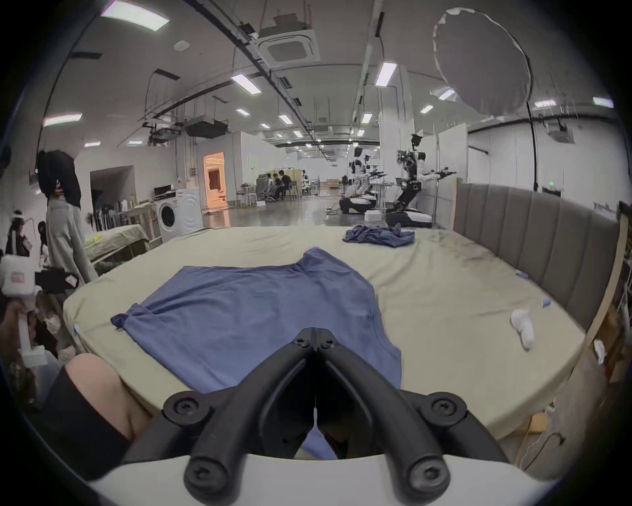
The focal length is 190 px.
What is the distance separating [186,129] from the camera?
15.969 feet

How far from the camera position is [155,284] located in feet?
1.636

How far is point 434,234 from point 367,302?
858 mm

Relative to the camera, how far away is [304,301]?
0.447 metres

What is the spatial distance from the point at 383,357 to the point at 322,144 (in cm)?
823.7

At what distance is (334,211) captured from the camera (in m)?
4.509

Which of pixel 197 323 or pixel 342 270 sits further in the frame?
pixel 342 270

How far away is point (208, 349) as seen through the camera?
283mm

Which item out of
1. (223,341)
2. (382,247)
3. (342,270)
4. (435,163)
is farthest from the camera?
(435,163)

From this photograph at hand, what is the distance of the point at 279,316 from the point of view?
39.4 cm

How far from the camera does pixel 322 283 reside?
51.9 centimetres

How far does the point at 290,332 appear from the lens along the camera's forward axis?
1.133 ft

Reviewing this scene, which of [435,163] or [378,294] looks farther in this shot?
[435,163]

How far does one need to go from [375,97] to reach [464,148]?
18.160 feet

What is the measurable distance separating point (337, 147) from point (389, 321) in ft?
26.448

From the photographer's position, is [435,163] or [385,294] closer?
[385,294]

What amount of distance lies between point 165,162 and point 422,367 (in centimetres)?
907.4

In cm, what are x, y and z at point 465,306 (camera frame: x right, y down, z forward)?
(39.3, 14.0, 37.8)

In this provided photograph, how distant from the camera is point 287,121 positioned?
6.642 meters

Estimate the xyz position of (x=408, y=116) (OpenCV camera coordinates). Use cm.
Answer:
(309.5, -458.1, 467.6)

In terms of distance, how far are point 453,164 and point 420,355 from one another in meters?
3.265

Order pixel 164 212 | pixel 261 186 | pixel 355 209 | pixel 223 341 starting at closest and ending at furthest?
pixel 223 341 → pixel 164 212 → pixel 355 209 → pixel 261 186

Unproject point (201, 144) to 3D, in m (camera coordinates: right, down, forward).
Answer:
(-5.006, -4.774, 6.322)
